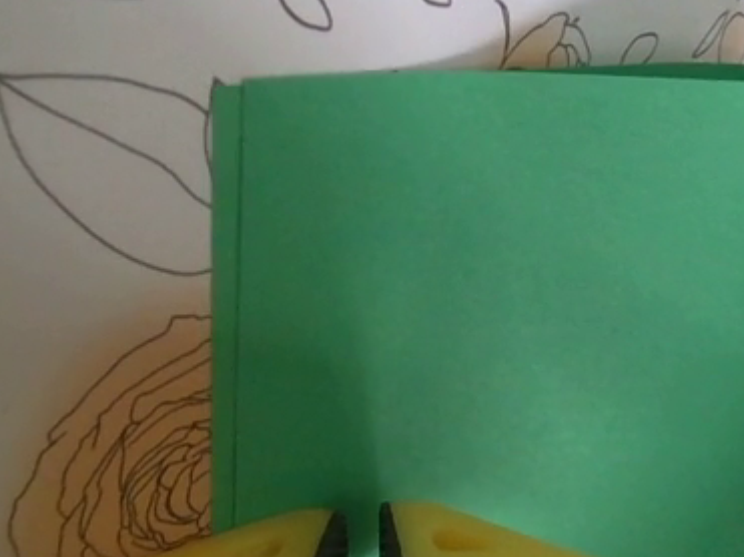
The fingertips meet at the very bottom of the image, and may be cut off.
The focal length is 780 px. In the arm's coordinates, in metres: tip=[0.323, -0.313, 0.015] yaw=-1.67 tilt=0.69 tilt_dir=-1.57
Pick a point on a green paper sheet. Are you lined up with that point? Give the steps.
Green paper sheet: pixel (514, 297)
Where the gripper would land if it went straight down: (354, 533)
Offset right in the picture ≈ 0.018 m
Offset up in the picture ≈ 0.028 m
Picture right, in the arm's axes = (cos(yaw), sin(yaw)) = (cos(-1.67), sin(-1.67)) = (-0.099, -0.995)
Picture up, in the arm's axes = (-sin(yaw), cos(yaw)) = (0.995, -0.099)
Move = offset right × picture right + offset up × picture up = 0.018 × (-0.099, -0.995) + 0.028 × (0.995, -0.099) = (0.026, -0.021) m
New position = tip + move = (0.323, -0.313) + (0.026, -0.021) = (0.349, -0.334) m
Distance to move = √(0.026² + (-0.021)²) = 0.033 m
Lined up (within 0.02 m)? 0.033 ≥ 0.02, so no
